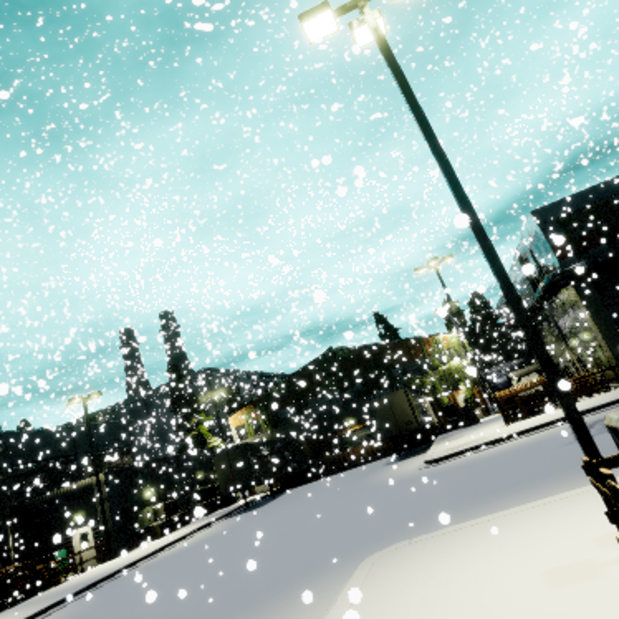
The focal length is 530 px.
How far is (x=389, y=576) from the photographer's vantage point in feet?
34.3

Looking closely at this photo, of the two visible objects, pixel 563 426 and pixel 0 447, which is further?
pixel 0 447

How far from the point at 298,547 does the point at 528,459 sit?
8.35 m

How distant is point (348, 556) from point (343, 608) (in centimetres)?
530

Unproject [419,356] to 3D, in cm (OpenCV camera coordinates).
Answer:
(1008, 379, 5155)

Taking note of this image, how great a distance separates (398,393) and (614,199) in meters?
17.9

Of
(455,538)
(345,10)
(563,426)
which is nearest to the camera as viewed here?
(345,10)

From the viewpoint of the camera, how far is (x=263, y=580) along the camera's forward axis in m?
15.3

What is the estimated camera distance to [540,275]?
39.9 m

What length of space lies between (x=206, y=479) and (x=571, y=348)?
31.5m

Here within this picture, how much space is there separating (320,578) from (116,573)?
18.2 metres

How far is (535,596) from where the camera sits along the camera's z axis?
7.43 m

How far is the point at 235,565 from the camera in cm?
1909

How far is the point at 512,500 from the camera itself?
14.4 m

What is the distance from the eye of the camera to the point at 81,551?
32583 millimetres

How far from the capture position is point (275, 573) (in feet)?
51.2

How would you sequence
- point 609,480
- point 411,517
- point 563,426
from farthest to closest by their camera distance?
point 563,426
point 411,517
point 609,480

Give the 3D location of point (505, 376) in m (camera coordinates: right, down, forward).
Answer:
(15.39, 4.75, 44.57)

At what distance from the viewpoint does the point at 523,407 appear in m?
31.4

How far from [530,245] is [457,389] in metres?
16.8

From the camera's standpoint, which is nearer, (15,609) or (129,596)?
(129,596)

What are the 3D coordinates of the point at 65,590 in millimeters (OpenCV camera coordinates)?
(-11672, 12897, 26825)

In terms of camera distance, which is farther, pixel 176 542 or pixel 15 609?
pixel 176 542
